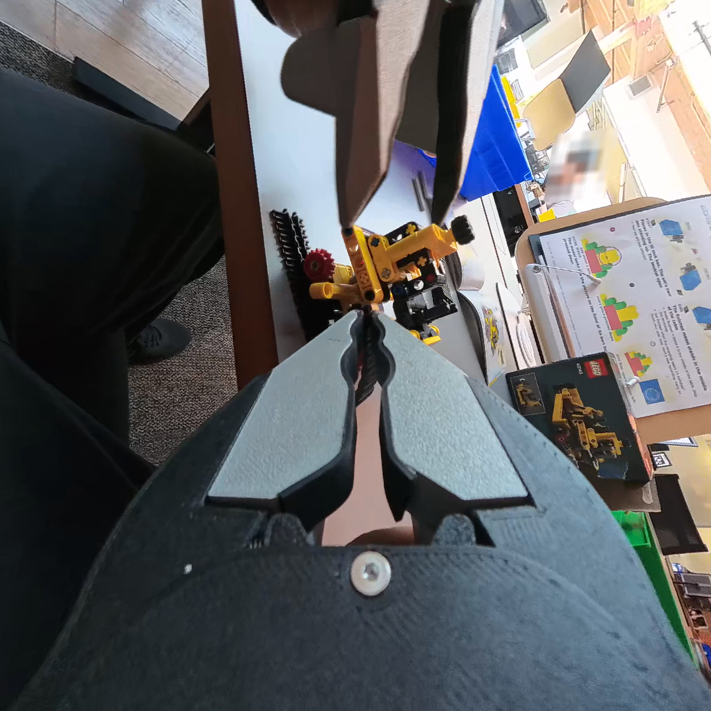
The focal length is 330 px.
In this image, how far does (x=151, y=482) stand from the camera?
69mm

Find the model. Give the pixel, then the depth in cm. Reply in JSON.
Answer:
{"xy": [384, 266], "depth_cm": 15.2}

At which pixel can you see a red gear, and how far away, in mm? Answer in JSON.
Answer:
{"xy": [315, 264], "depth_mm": 165}

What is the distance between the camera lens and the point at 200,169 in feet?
1.11

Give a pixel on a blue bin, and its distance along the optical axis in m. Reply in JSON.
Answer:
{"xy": [491, 142], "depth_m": 0.400}

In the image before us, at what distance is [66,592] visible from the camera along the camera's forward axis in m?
0.18

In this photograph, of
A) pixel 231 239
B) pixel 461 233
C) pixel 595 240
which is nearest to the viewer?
pixel 461 233

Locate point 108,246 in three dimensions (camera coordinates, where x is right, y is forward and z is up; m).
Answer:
(-0.199, 0.277, 0.090)

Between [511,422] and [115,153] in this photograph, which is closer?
[511,422]

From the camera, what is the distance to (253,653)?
0.04 m

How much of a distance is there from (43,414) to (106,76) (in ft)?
3.60

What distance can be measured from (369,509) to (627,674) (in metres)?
0.14

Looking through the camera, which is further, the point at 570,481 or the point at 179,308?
the point at 179,308

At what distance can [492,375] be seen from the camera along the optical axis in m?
0.39

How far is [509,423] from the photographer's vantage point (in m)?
0.08

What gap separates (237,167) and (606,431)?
441 mm

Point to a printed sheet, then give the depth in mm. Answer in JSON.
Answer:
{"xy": [658, 292], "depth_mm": 444}

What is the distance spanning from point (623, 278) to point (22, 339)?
666mm

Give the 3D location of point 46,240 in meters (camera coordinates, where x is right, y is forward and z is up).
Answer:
(-0.214, 0.240, 0.082)

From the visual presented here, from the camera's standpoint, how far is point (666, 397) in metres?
0.43

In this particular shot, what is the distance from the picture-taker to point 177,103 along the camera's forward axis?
3.434ft
